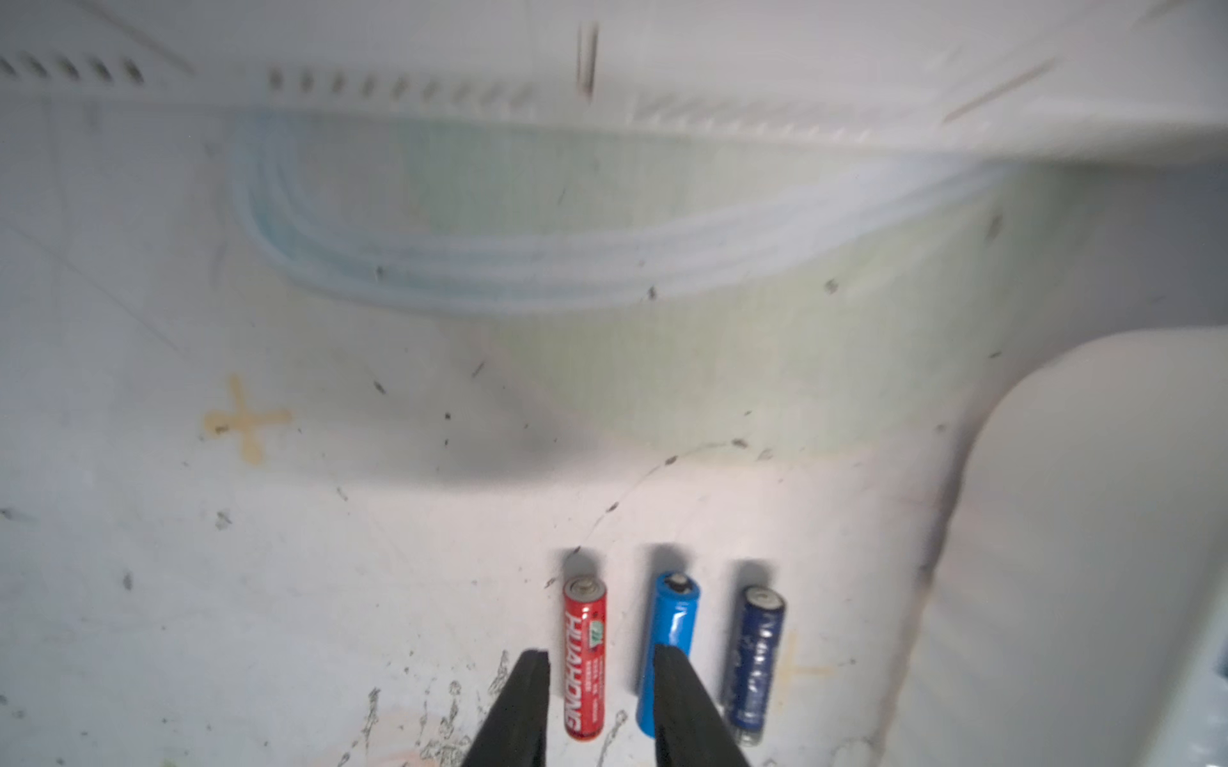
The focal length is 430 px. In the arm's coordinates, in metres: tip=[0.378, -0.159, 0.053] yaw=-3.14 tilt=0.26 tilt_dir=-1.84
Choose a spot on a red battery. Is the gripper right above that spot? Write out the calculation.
Red battery: at (582, 589)
Going straight down, the gripper lands at: (593, 547)
Offset right in the picture: about -0.004 m
Offset up in the picture: about -0.010 m
Picture right, in the arm's axes = (cos(yaw), sin(yaw)) = (cos(-3.14), sin(-3.14)) = (-1.000, -0.002)
Picture up, in the arm's axes = (-sin(yaw), cos(yaw)) = (0.002, -1.000)
Move = offset right * picture right + offset up * picture up = -0.004 * (-1.000, -0.002) + (-0.010) * (0.002, -1.000) = (0.004, 0.010) m
Target = tip + move = (0.378, -0.159) + (0.004, 0.010) = (0.382, -0.149) m
Distance to move = sqrt(0.004^2 + 0.010^2) = 0.011 m
Lined up (within 0.02 m)? 0.011 < 0.02, so yes
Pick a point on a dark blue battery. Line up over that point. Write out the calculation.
Dark blue battery: at (761, 616)
Going straight down, the gripper lands at: (593, 547)
Offset right in the picture: about 0.051 m
Offset up in the picture: about -0.017 m
Picture right, in the arm's axes = (cos(yaw), sin(yaw)) = (cos(-3.14), sin(-3.14)) = (-1.000, -0.002)
Picture up, in the arm's axes = (-sin(yaw), cos(yaw)) = (0.002, -1.000)
Move = offset right * picture right + offset up * picture up = 0.051 * (-1.000, -0.002) + (-0.017) * (0.002, -1.000) = (-0.051, 0.017) m
Target = tip + move = (0.378, -0.159) + (-0.051, 0.017) = (0.327, -0.142) m
Distance to move = sqrt((-0.051)^2 + 0.017^2) = 0.054 m
Lined up before moving (within 0.02 m)? 0.054 >= 0.02, so no
